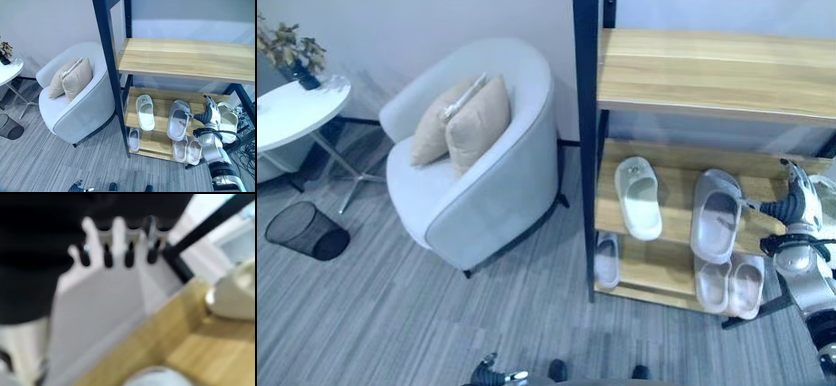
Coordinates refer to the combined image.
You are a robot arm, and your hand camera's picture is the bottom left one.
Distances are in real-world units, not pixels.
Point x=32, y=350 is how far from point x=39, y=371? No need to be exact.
Around 3 centimeters.
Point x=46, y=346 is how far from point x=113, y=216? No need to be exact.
Around 10 centimeters.
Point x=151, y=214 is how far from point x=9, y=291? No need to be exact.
Around 8 centimeters.
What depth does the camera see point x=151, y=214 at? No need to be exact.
Around 8 centimeters.
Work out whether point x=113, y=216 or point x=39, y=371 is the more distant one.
Point x=39, y=371.
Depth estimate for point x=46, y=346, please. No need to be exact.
Around 12 centimeters.
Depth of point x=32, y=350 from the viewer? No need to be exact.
Around 11 centimeters.
